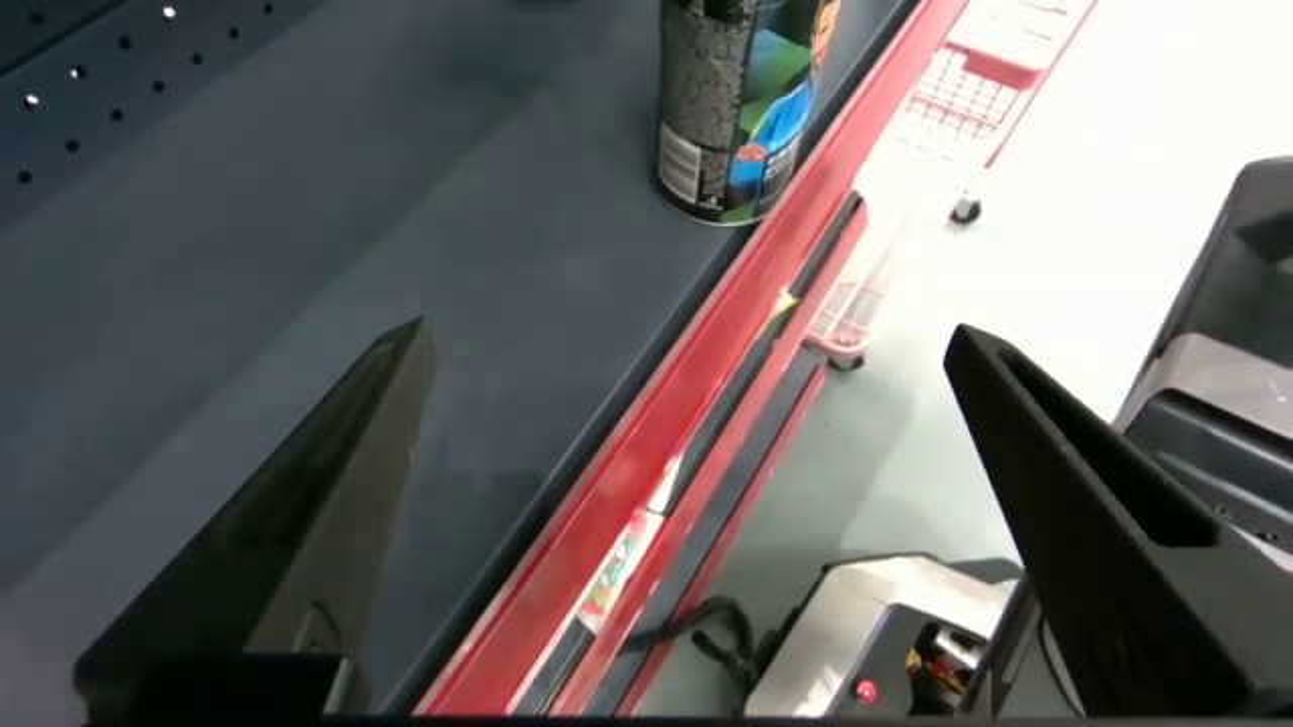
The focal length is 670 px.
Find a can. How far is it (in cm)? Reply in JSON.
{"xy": [742, 47], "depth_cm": 23.4}
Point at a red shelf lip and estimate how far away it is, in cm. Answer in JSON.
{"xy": [487, 675], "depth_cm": 22.7}
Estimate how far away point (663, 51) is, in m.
0.258
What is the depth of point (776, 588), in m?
1.121
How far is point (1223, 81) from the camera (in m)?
1.701
